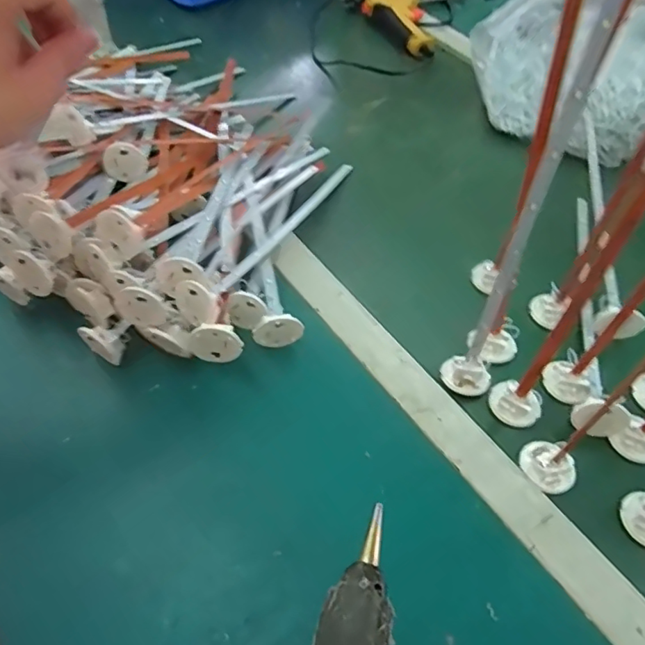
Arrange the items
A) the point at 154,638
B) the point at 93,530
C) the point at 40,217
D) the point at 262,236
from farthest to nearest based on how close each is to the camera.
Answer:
1. the point at 262,236
2. the point at 40,217
3. the point at 93,530
4. the point at 154,638

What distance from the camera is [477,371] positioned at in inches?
16.77

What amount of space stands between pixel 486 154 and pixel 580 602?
1.631ft

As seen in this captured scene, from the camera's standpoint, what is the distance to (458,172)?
2.048ft

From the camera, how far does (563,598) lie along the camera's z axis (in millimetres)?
332

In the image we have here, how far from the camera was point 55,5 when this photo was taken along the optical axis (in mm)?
295

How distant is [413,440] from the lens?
395 millimetres

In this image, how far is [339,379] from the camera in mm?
427

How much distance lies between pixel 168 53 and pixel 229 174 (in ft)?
0.895

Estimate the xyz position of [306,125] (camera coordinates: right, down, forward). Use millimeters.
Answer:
(-19, -236, 651)

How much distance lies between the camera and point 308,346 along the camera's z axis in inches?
17.49

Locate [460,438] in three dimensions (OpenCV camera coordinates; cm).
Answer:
(10.3, 8.7, 39.7)

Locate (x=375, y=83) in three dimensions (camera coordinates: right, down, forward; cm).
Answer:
(7.2, -32.3, 74.0)

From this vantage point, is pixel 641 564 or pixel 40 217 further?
pixel 40 217

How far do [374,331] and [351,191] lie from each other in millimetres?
189

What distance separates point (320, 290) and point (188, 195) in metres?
0.153

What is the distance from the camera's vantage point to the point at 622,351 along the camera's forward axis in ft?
1.609

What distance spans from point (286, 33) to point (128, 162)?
421mm

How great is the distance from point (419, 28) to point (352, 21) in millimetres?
112

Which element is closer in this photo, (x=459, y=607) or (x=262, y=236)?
(x=459, y=607)

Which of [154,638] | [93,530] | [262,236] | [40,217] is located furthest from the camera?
[262,236]

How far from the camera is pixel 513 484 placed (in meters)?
0.378
